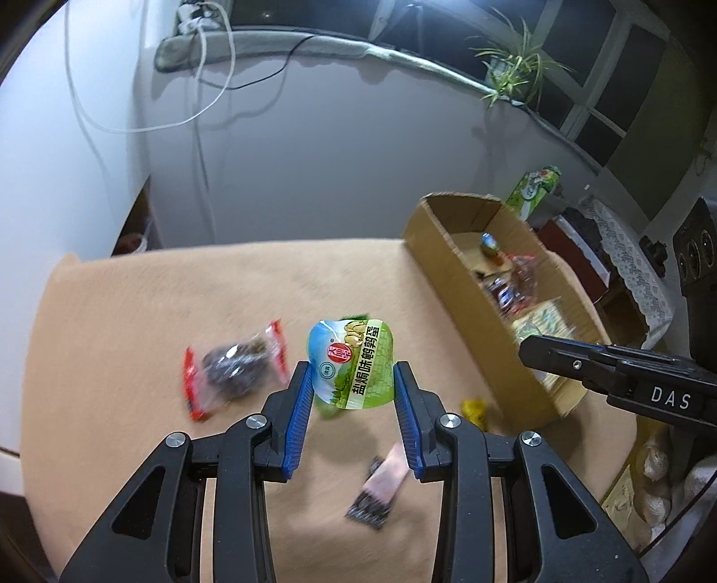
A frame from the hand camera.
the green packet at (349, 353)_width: 34 mm.
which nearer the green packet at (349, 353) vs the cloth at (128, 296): The green packet.
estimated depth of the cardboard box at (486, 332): 221 mm.
